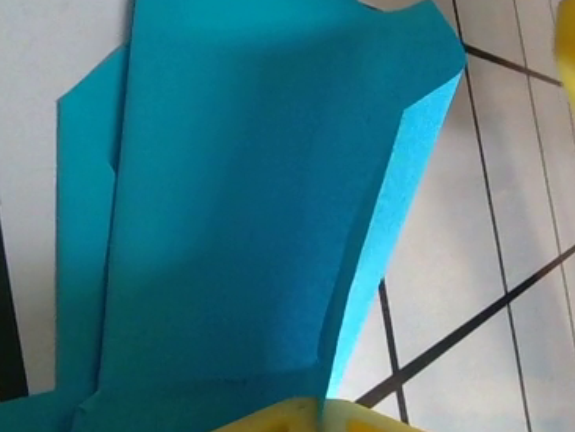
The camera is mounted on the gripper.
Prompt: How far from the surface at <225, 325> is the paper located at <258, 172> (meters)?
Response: 0.029

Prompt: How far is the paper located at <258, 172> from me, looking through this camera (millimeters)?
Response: 116

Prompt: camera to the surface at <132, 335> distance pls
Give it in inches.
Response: 3.7

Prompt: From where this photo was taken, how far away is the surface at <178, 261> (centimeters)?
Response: 10.1

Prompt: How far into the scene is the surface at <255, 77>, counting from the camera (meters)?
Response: 0.119

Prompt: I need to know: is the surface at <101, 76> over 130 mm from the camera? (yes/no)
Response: No

